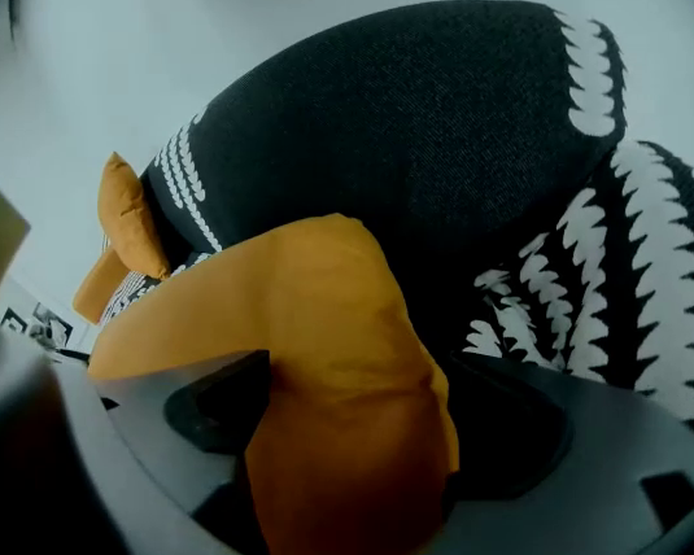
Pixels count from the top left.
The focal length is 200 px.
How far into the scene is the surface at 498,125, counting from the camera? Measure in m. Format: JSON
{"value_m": 0.095}

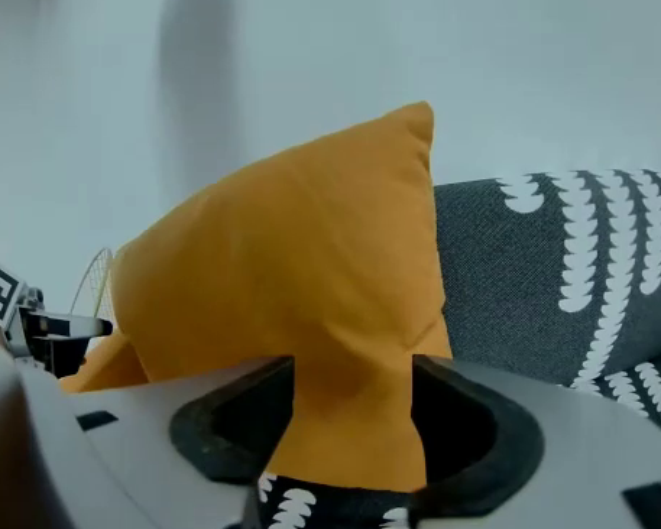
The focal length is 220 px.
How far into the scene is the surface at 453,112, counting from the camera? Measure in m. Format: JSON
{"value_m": 0.199}

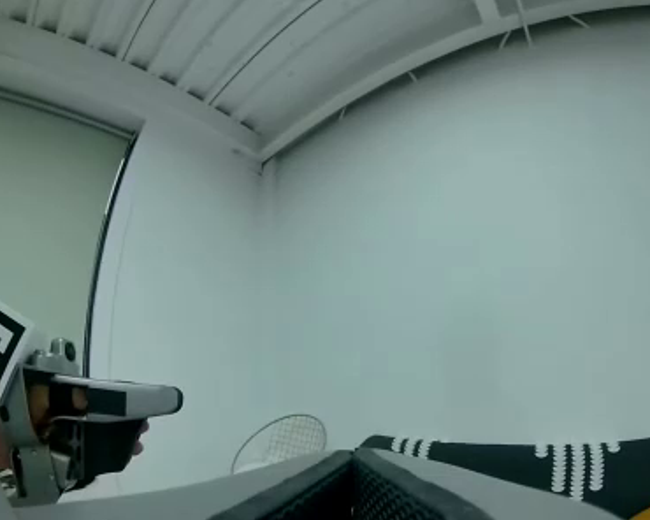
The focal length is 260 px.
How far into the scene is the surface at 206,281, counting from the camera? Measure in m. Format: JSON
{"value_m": 1.664}

